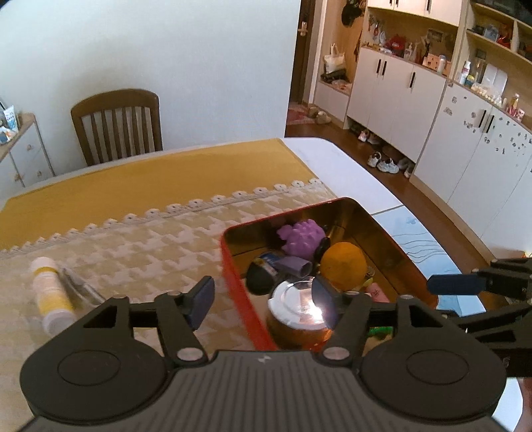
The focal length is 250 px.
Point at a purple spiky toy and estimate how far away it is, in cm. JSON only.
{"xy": [301, 236], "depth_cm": 26.9}
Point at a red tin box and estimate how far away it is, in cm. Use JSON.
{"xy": [233, 269], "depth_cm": 22.1}
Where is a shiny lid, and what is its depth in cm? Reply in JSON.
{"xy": [296, 306], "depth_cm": 21.7}
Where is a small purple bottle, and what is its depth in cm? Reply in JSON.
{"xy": [296, 266], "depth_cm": 24.7}
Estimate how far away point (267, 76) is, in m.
1.069
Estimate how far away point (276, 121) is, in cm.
127.3
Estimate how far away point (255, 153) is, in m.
0.483
